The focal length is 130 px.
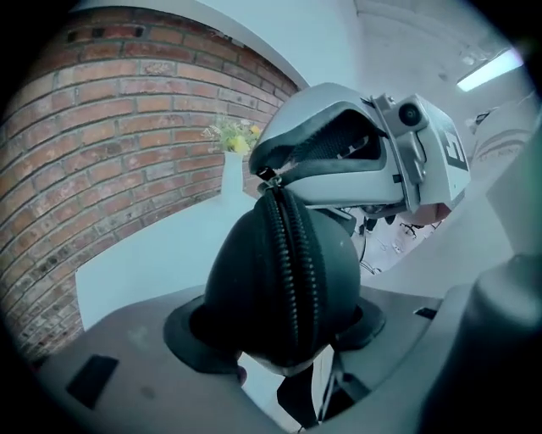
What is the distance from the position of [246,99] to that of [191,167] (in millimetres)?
413

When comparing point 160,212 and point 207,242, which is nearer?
point 207,242

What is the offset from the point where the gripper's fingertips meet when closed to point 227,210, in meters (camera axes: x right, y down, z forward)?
(-0.207, -0.080, 0.425)

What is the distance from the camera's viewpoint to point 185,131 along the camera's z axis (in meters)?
0.368

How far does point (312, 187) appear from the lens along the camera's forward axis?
60 mm

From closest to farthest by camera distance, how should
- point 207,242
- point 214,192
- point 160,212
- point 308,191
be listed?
point 308,191 → point 207,242 → point 160,212 → point 214,192

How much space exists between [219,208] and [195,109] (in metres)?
0.407

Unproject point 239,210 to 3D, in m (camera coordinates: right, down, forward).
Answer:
(-0.151, -0.027, 0.553)

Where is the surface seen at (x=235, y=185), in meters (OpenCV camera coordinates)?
(-0.166, -0.136, 0.531)

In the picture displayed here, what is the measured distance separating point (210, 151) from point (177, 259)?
0.462 m

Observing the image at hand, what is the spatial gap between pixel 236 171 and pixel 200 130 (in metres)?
0.227

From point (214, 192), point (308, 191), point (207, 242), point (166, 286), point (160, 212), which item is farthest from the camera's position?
point (214, 192)

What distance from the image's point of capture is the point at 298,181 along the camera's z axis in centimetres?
6.0

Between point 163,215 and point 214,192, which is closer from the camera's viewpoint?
point 163,215

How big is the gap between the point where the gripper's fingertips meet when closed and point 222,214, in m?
0.458

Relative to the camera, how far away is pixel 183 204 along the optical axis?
0.518 m

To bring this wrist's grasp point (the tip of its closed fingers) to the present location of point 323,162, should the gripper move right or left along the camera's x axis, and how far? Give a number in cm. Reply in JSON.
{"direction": "right", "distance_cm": 1.7}

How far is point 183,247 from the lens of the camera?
35.2 centimetres

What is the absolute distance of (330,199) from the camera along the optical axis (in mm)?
62

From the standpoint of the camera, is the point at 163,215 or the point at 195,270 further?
the point at 163,215

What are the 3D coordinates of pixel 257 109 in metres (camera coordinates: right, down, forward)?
(-0.085, -0.580, 0.572)

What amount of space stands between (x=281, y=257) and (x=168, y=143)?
538 mm

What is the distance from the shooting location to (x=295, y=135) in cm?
5.5

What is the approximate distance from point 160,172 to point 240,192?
1.113ft

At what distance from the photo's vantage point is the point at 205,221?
1.499 ft

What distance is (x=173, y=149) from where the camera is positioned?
1.200ft

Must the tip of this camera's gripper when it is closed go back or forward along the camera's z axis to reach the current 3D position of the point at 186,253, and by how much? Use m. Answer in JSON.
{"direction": "forward", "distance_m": 0.229}
